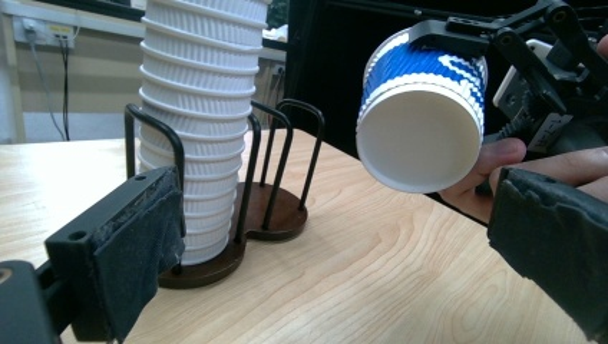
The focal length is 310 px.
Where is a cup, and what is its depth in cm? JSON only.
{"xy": [420, 113], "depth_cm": 13.5}
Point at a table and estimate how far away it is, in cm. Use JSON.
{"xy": [373, 273], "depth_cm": 31.6}
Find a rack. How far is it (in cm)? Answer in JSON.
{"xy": [273, 194], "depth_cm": 30.5}
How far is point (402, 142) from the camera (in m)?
0.144
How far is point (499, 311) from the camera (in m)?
0.309
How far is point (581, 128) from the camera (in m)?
0.172
